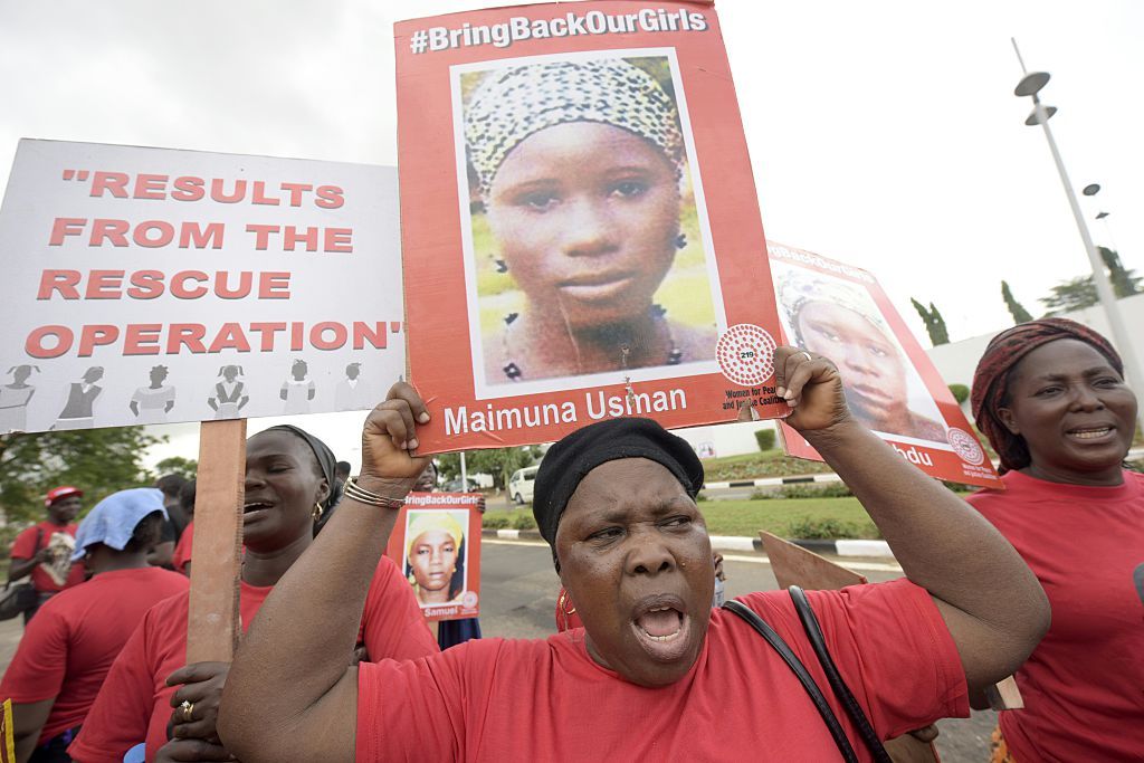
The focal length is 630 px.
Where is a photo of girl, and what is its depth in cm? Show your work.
Position in the image: (581, 220)
Edges: (564, 55), (594, 381)
Span in pixels = √((594 − 564)² + (381 − 55)²) = 327 px
True span ≈ 34.3 cm
Distance from the camera = focal length × true span ÷ span in pixels = 630 × 34.3 ÷ 327 = 66.1 cm
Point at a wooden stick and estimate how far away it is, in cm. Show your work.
Position in the image: (217, 542)
Edges: (209, 659), (223, 421)
Span in pixels = √((223 − 209)² + (659 − 421)²) = 238 px
True span ≈ 23.6 cm
Distance from the camera = focal length × true span ÷ span in pixels = 630 × 23.6 ÷ 238 = 62.5 cm
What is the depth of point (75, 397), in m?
0.629
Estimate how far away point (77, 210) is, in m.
0.679
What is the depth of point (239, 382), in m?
0.662
